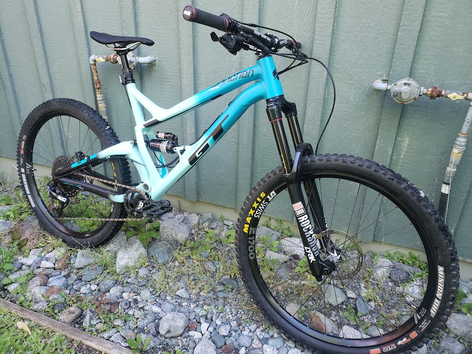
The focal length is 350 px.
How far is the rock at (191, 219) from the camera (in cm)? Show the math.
Endpoints: (183, 220), (199, 220)
True span ~ 8.2 cm
Span in pixels = 199 - 183 = 16 px
Distance from the camera = focal length * true span / span in pixels = 350 * 8.2 / 16 = 179.4 cm
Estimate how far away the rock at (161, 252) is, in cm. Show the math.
Endpoints: (147, 252), (172, 252)
True span ~ 11.6 cm
Span in pixels = 172 - 147 = 25 px
Distance from the camera = focal length * true span / span in pixels = 350 * 11.6 / 25 = 162.4 cm
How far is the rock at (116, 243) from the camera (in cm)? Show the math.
Endpoints: (105, 250), (124, 232)
True span ~ 13.0 cm
Span in pixels = sqrt((124 - 105)**2 + (250 - 232)**2) = 26 px
Distance from the camera = focal length * true span / span in pixels = 350 * 13.0 / 26 = 175.0 cm
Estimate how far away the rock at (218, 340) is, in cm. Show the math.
Endpoints: (218, 333), (218, 348)
True span ~ 5.3 cm
Span in pixels = 348 - 333 = 15 px
Distance from the camera = focal length * true span / span in pixels = 350 * 5.3 / 15 = 123.7 cm
